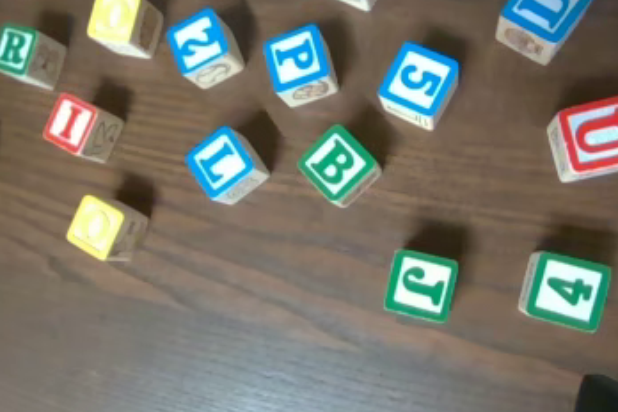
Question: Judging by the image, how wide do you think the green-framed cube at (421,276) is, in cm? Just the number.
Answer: 3.0

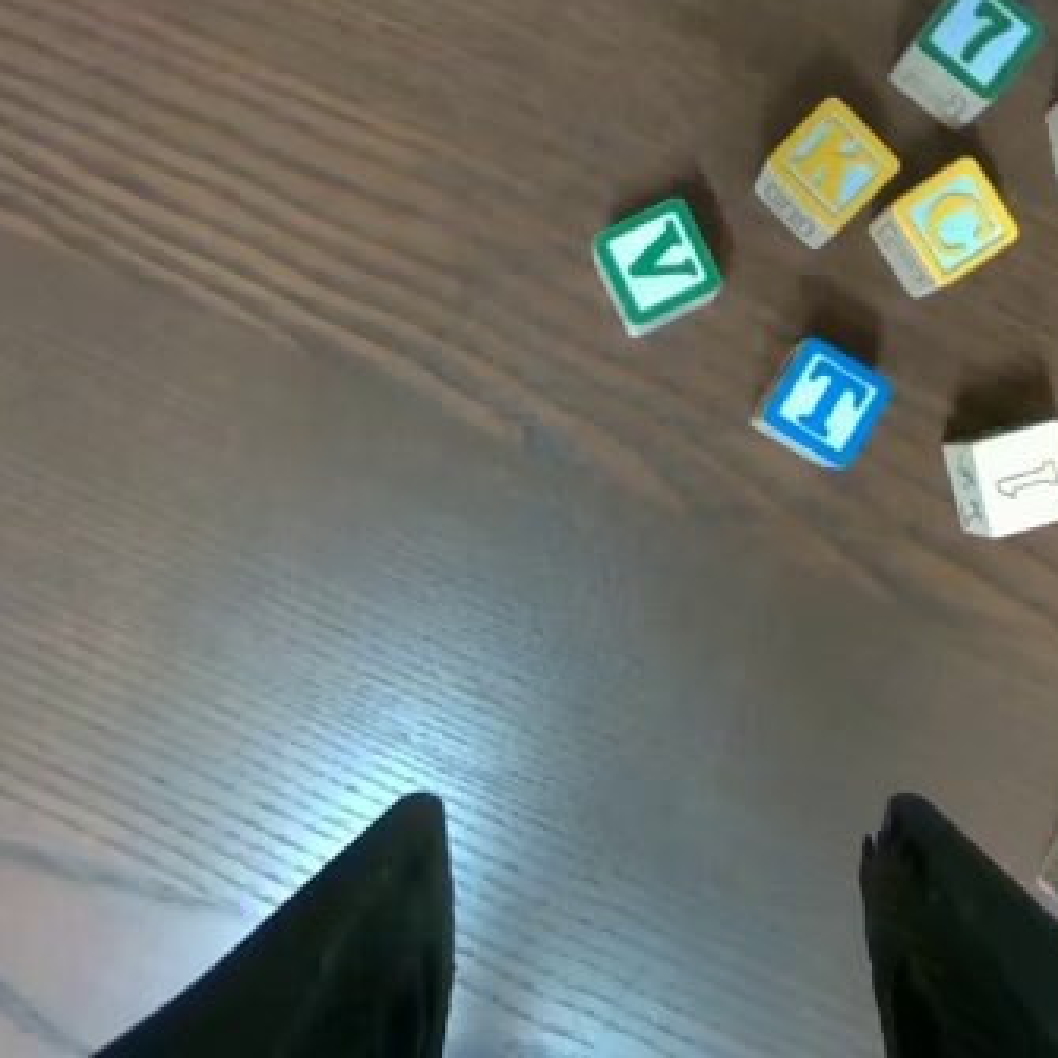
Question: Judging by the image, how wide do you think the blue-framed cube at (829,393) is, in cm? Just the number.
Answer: 3.2

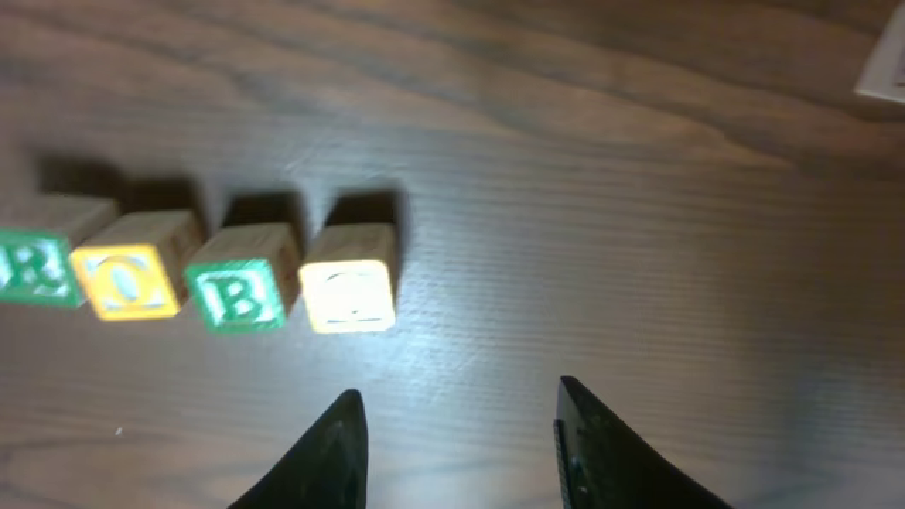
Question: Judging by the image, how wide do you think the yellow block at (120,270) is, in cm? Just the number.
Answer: 3.1

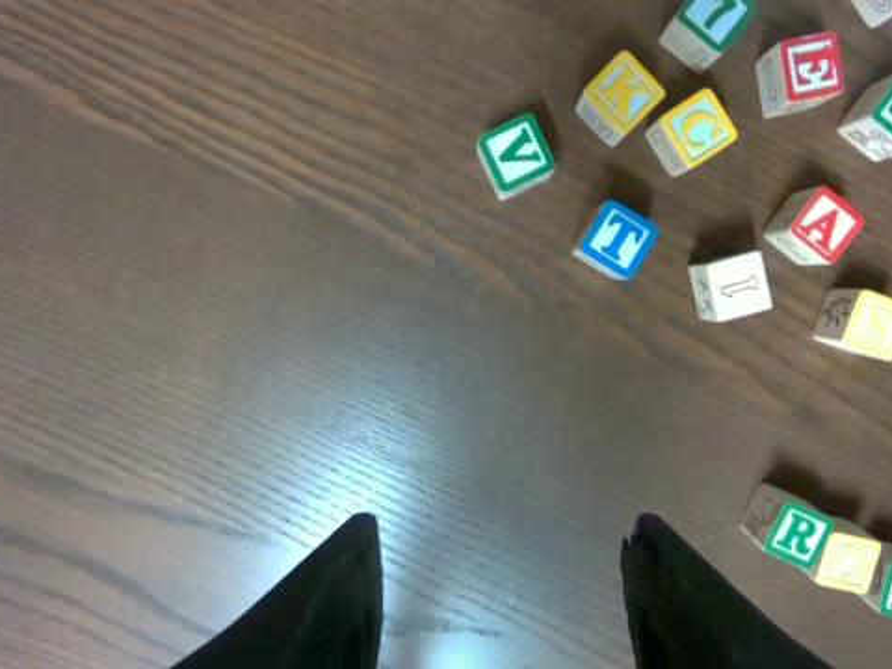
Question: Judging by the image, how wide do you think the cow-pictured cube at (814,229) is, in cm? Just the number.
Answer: 3.7

